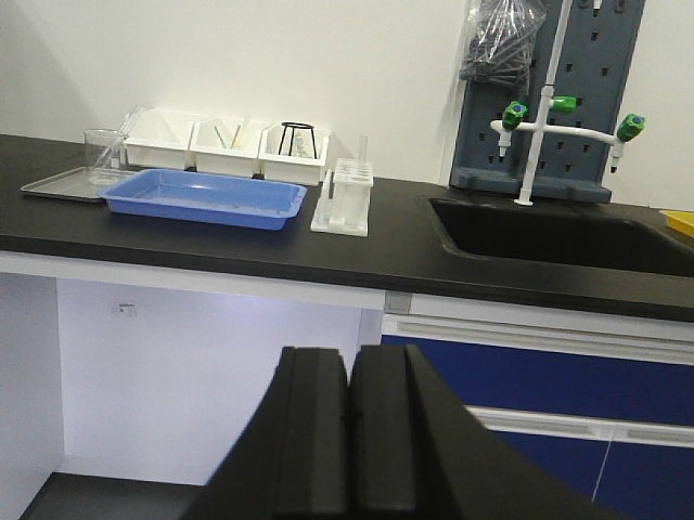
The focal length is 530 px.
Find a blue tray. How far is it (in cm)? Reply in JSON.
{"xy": [169, 194], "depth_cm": 106.3}
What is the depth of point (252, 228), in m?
0.89
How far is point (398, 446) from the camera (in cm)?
8.7
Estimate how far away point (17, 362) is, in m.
1.05
